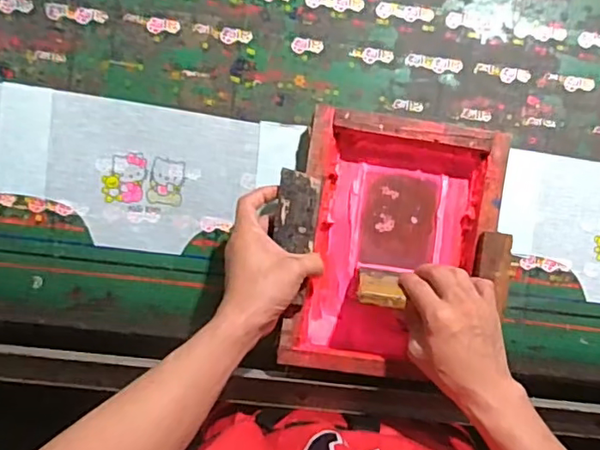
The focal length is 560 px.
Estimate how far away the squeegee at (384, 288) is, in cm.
55.7
